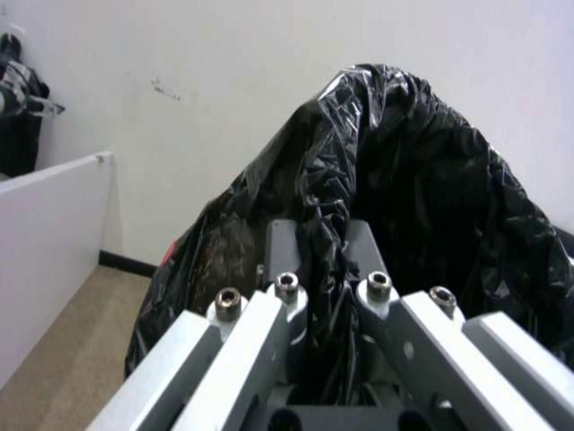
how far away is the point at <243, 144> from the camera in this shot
Somewhere near 1.41 metres.
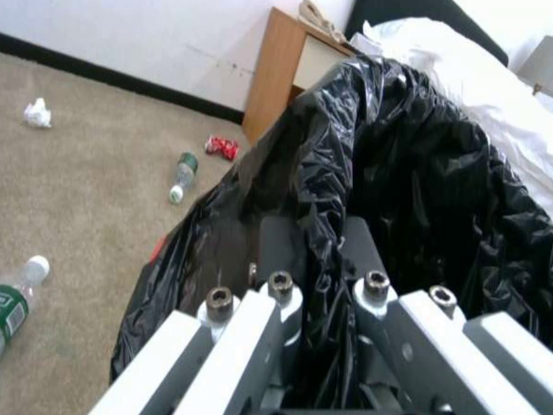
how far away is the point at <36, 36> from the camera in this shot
Somewhere near 1.06 metres.
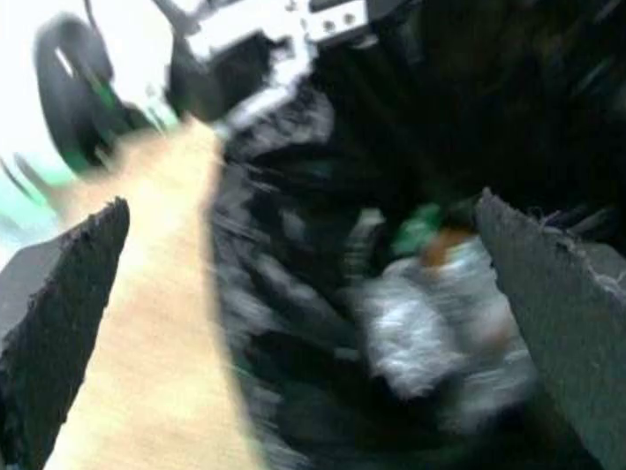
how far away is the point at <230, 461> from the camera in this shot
Somewhere near 0.58 metres.
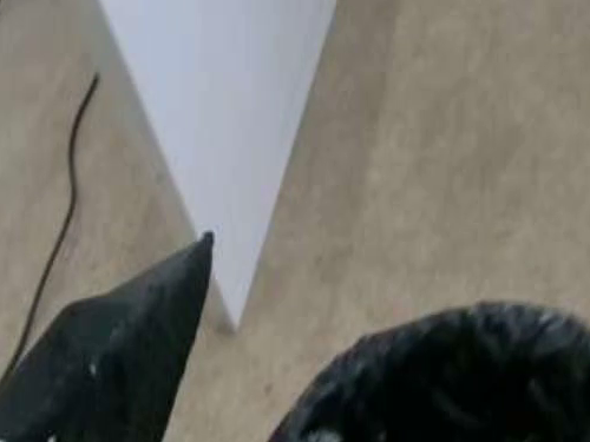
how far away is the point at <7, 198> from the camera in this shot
Somewhere near 0.98 metres.
